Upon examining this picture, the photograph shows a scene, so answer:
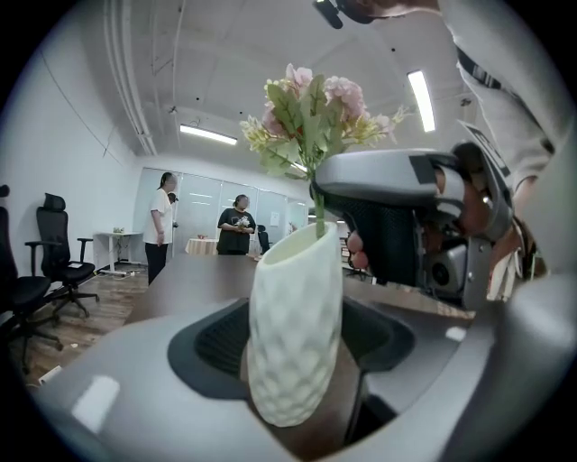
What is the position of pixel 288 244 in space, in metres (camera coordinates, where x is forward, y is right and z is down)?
(0.083, -0.002, 0.008)

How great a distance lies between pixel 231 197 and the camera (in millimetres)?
3548

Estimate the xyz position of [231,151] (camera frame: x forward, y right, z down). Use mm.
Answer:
(3523, -1803, -2375)

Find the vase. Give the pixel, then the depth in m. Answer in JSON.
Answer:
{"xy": [297, 344], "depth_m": 0.058}

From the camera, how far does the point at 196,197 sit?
3.02 m

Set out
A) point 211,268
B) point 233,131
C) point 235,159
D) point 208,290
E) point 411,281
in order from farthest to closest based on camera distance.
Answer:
point 235,159 → point 233,131 → point 211,268 → point 208,290 → point 411,281

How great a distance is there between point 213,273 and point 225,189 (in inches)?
139.00

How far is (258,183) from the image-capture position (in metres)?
4.04

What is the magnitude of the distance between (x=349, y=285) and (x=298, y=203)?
4623mm

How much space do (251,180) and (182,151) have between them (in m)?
2.14

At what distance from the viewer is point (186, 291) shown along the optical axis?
32.5 cm

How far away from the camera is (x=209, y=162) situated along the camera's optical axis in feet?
10.43

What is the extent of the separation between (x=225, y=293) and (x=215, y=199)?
3603 millimetres

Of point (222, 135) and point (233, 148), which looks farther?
point (233, 148)

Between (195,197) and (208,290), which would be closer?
(208,290)

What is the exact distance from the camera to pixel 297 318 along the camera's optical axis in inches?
2.30

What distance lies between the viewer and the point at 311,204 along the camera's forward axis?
16.909ft

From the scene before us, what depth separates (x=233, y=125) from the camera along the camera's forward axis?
109.65 inches
